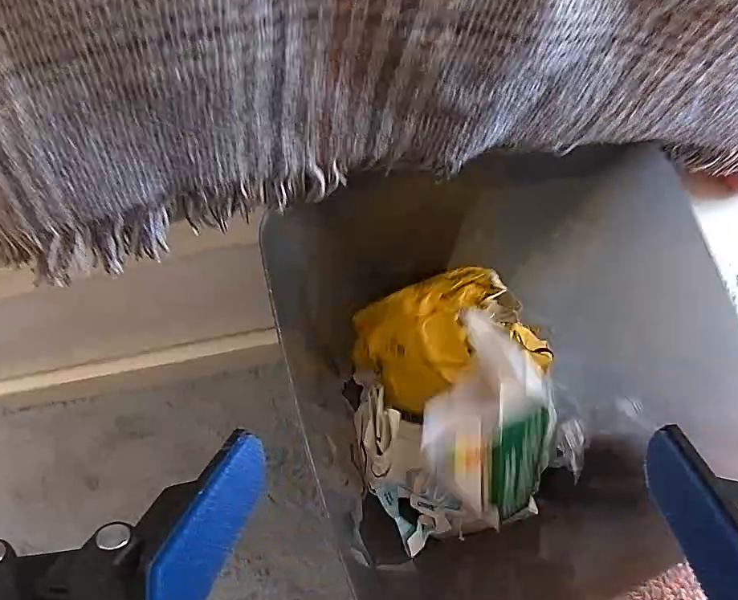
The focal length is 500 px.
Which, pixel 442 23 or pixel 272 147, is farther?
pixel 272 147

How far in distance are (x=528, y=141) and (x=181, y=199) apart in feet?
0.438

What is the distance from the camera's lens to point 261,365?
393mm

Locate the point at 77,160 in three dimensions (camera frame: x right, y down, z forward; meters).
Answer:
(-0.090, -0.041, 0.127)

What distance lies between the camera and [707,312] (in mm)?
184

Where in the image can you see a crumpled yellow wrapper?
(425,332)

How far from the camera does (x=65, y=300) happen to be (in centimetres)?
28.7

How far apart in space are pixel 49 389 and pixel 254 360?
0.630 ft

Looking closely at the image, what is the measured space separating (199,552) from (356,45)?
123mm

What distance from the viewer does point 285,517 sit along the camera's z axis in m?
0.365

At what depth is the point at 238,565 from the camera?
1.152 ft

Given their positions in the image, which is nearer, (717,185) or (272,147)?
(272,147)

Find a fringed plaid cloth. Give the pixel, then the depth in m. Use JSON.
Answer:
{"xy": [338, 4], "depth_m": 0.106}

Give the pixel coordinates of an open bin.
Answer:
(618, 260)

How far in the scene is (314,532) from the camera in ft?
1.186

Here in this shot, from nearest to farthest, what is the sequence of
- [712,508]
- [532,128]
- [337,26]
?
[712,508] < [337,26] < [532,128]

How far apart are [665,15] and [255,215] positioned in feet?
0.530

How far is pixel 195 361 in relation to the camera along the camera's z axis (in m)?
0.366

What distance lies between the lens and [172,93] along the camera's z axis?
0.391 ft

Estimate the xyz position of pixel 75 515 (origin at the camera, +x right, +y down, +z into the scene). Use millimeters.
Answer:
(-264, 181, 345)
